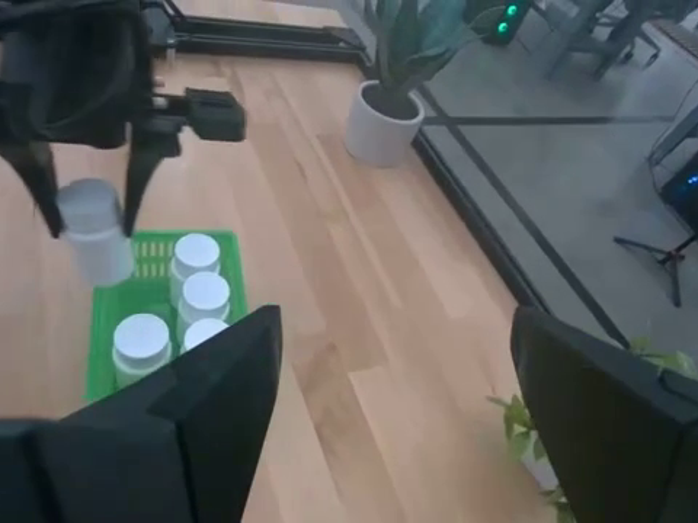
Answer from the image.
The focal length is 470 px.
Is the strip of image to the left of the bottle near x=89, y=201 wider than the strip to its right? No
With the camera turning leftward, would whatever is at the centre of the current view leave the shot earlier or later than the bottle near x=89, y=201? Earlier
